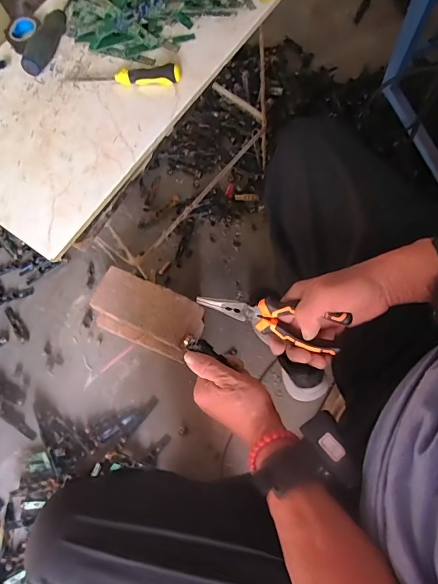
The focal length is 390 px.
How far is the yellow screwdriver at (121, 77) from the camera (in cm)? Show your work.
Edges: (67, 81), (180, 67)
Real size across the line of sight ≈ 15.4 cm
Apparent size = √((180 − 67)² + (81 − 67)²) = 114 px
Distance = focal length × real size ÷ apparent size = 390 × 15.4 ÷ 114 = 52.7 cm
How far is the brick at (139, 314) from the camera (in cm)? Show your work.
Edges: (93, 291), (200, 336)
Real size across the line of sight ≈ 25.9 cm
Apparent size = √((200 − 93)² + (336 − 291)²) = 116 px
Distance = focal length × real size ÷ apparent size = 390 × 25.9 ÷ 116 = 87.1 cm
